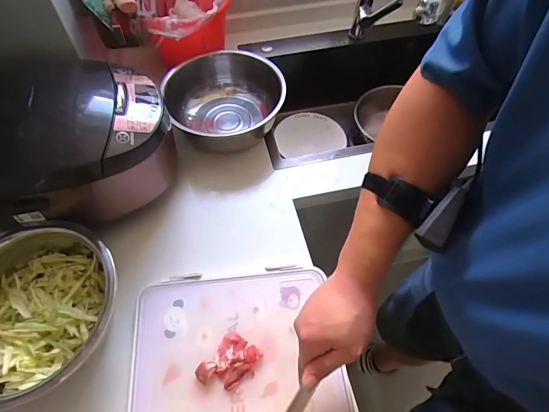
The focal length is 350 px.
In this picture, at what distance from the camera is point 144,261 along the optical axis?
70.4 cm

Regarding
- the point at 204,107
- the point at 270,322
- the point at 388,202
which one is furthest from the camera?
the point at 204,107

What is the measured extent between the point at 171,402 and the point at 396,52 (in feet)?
3.516

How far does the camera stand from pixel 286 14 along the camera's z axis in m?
1.026

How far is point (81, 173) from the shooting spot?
490 millimetres

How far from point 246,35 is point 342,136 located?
0.424m

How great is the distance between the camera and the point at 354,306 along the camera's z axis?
1.287 feet

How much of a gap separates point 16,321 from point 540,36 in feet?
2.261

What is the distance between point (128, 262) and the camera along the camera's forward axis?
68.7cm

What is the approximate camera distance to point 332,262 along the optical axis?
1.058 m

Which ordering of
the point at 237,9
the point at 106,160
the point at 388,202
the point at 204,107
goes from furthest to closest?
1. the point at 237,9
2. the point at 204,107
3. the point at 106,160
4. the point at 388,202

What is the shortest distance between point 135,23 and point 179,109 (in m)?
0.179

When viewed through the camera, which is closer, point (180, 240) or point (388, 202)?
point (388, 202)

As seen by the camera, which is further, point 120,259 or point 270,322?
point 120,259

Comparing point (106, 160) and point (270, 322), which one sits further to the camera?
point (270, 322)

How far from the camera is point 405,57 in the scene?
3.551ft

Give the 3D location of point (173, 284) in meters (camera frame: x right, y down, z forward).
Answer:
(-0.170, 0.132, 0.581)

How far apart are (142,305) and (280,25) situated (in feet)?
2.884

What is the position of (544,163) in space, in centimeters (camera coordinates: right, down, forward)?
(20.6, -3.3, 27.4)

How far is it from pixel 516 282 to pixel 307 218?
0.708m

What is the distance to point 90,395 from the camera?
0.592m

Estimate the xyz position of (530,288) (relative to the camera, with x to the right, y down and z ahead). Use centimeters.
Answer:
(20.5, 6.6, 29.0)

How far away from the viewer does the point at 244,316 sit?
1.851 ft
